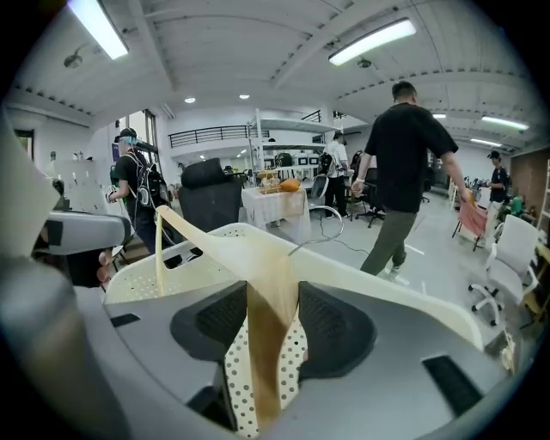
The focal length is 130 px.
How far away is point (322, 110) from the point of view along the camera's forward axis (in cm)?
269.6

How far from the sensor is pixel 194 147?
6.158 meters

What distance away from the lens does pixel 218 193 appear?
84.9 cm

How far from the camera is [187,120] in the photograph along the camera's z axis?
17.377ft

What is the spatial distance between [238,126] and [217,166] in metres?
7.787

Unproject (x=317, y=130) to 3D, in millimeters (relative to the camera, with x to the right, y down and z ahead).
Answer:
(988, -1976, 2532)

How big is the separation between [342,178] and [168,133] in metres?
8.410

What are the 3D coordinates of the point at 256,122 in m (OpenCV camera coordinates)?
(-0.274, -1.533, 1.812)

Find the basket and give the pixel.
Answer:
(145, 271)

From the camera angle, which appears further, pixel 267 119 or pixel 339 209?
pixel 339 209

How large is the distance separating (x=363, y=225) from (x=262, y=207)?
1778 millimetres

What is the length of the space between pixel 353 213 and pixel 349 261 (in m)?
1.422

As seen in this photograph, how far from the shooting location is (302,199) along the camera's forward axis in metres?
1.458

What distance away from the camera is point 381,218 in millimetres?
1956

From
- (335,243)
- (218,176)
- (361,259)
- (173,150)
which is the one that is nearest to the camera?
(218,176)

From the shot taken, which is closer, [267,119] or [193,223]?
[193,223]

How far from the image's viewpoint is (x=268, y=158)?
2104mm

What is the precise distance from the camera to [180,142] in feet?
18.649
